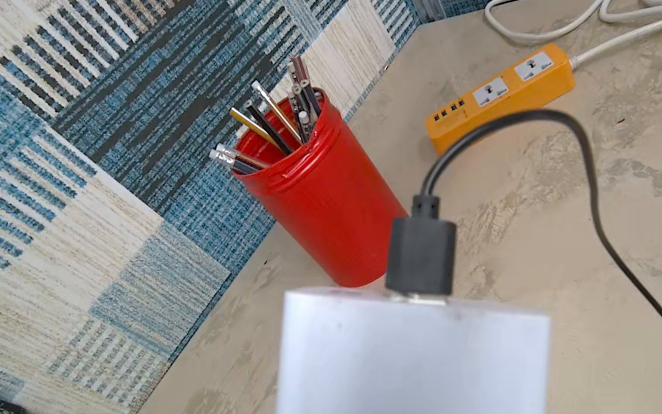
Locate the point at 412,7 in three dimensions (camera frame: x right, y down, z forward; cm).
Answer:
(15.3, -33.6, 78.3)

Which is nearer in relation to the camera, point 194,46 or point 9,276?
point 9,276

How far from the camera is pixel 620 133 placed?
343 mm

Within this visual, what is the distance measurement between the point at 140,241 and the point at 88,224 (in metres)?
0.053

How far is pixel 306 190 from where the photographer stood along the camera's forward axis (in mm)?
357

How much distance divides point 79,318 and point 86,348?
0.111 feet

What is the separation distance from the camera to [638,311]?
0.241m

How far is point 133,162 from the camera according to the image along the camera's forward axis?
54.5 centimetres

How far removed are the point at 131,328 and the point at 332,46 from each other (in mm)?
470

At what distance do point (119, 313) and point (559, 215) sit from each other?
498mm

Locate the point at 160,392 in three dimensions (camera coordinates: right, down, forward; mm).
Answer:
(-195, 206, 517)

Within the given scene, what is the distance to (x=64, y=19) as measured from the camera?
50.3cm

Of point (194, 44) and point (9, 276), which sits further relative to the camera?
point (194, 44)

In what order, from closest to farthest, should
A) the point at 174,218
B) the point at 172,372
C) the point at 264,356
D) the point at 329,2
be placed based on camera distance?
the point at 264,356 → the point at 172,372 → the point at 174,218 → the point at 329,2

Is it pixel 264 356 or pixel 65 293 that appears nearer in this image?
pixel 264 356

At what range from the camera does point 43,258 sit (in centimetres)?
49.6

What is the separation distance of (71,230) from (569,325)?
50.8cm

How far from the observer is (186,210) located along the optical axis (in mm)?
579

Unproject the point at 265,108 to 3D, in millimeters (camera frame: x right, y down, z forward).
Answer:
(-85, -126, 630)

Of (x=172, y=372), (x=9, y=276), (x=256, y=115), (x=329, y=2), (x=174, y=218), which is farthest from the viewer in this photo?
(x=329, y=2)

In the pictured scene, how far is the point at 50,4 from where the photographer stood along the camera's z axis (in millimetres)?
495

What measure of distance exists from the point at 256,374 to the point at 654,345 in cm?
35.4

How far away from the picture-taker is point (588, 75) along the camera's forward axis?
1.369 feet
